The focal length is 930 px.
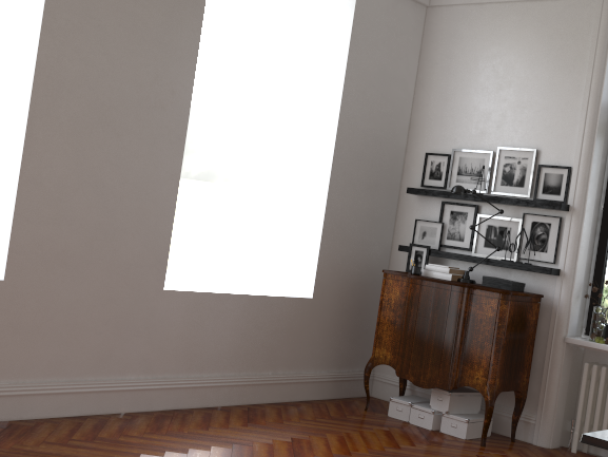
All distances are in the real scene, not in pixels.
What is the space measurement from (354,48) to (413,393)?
3084 mm

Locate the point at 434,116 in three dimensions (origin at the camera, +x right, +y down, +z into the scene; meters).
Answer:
(1.19, -1.02, 8.50)

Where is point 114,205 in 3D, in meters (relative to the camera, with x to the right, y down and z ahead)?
(-1.28, -0.16, 6.31)

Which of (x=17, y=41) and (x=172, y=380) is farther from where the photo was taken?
(x=172, y=380)

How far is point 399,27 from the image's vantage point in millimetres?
8406

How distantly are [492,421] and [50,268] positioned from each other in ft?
12.5

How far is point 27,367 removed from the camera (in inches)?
234

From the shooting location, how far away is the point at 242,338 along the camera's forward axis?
290 inches

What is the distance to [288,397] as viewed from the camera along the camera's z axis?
782 cm

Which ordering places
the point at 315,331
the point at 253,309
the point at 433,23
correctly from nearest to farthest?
the point at 253,309
the point at 315,331
the point at 433,23

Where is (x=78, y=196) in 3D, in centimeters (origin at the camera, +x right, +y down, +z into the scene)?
(-147, -21, 609)

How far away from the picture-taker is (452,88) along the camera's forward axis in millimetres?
8403

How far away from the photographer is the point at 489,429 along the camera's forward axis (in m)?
7.60

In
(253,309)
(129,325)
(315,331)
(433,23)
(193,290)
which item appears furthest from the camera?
(433,23)

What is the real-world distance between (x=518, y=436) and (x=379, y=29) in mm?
3657

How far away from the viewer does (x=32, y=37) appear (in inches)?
229

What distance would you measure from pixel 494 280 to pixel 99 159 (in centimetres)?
331

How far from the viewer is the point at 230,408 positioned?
7205 millimetres

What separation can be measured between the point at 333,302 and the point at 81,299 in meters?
2.61

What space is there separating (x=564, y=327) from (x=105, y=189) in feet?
12.4

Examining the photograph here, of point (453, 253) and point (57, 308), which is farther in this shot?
point (453, 253)

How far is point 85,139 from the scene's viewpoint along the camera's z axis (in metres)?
6.08

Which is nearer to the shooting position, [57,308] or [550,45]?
[57,308]
